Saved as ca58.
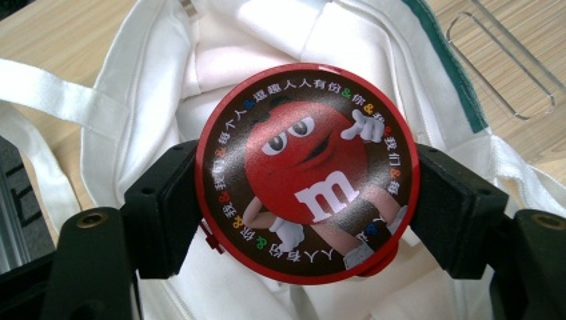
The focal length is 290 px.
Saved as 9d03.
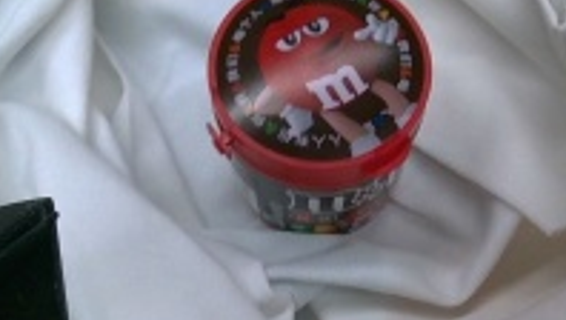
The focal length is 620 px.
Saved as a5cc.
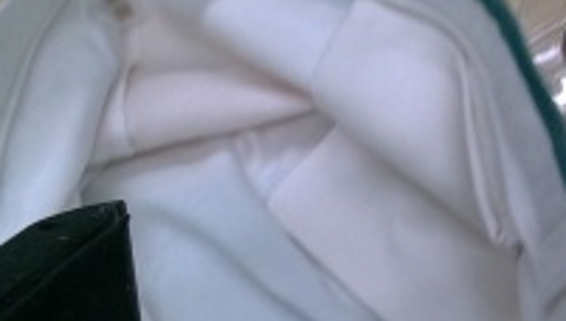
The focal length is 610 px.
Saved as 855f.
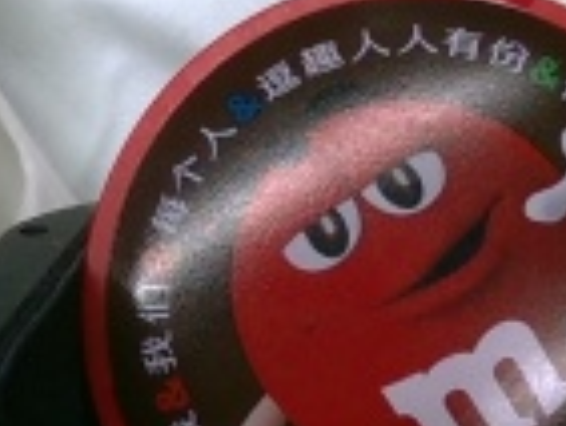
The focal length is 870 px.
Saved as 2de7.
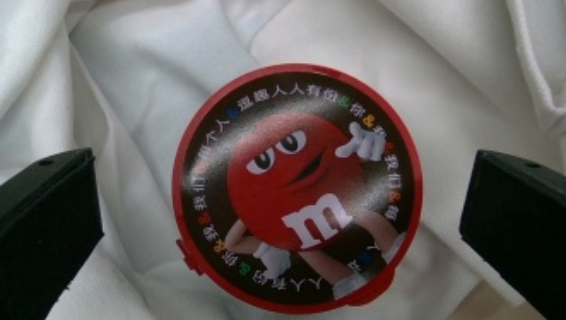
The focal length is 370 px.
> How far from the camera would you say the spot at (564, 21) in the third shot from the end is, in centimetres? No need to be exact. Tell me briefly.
31 cm or so.
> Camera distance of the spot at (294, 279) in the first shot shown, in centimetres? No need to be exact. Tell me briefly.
I'd say 7 cm.
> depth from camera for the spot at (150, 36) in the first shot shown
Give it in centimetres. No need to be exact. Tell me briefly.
It's roughly 21 cm from the lens.
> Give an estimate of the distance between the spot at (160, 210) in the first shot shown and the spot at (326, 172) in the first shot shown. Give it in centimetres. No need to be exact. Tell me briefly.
Around 4 cm, point to point.
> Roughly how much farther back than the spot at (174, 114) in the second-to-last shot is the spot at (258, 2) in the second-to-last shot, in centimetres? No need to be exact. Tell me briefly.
Something like 11 cm.
